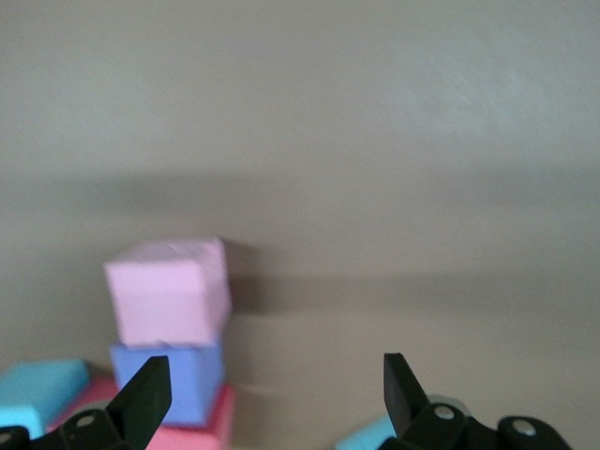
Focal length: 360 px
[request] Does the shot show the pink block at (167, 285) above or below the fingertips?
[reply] above
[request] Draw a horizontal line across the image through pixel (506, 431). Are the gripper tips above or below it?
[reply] above
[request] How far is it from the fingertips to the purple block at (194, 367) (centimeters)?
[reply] about 12 cm
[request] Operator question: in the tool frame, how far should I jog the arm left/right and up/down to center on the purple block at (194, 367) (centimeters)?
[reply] left by 6 cm; down by 5 cm
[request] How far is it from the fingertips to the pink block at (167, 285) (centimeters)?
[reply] about 11 cm
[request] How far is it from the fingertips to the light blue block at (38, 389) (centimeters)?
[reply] about 24 cm
